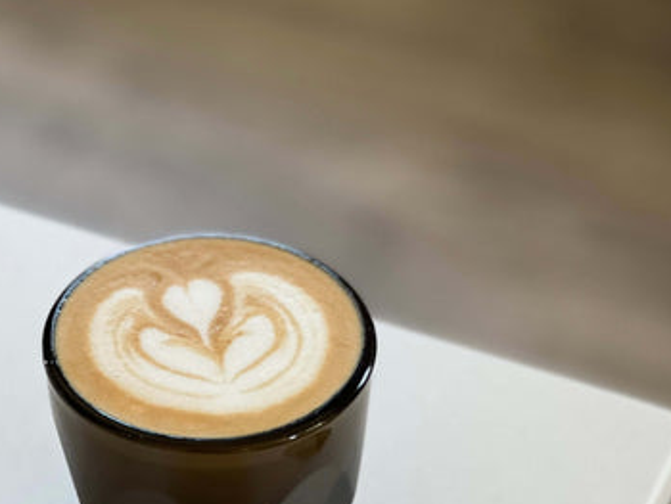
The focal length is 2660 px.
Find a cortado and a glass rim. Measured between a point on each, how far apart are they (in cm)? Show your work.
Cortado: at (208, 336), depth ≈ 65.3 cm
Glass rim: at (215, 439), depth ≈ 61.9 cm
Offset across the image ≈ 2.4 cm
Depth offset = 65.3 - 61.9 = 3.4 cm
Total distance = sqrt(offset across the image^2 + depth offset^2) = sqrt(2.4^2 + 3.4^2) = 4.2 cm
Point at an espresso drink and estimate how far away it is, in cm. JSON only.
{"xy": [209, 424], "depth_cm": 62.6}
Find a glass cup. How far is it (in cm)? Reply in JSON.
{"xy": [215, 501], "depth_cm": 63.1}
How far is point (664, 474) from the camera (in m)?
0.75
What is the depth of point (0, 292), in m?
0.80
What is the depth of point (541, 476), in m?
0.74
